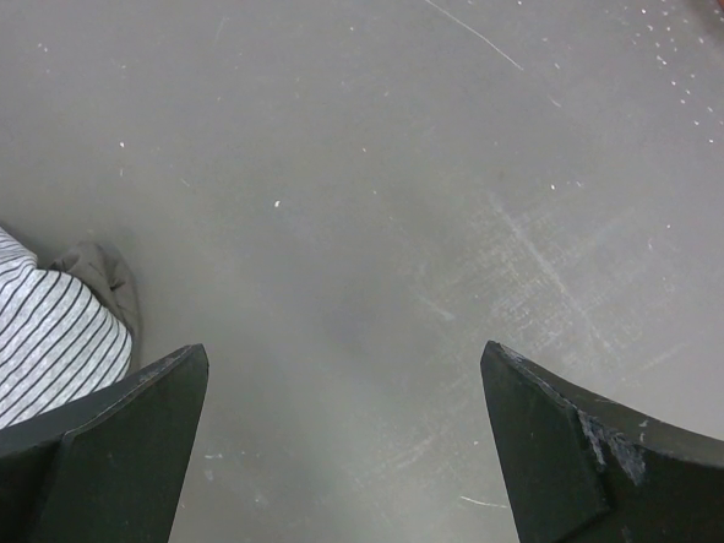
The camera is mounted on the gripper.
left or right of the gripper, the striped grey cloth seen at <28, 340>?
left

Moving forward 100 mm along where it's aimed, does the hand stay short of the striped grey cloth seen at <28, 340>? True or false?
false

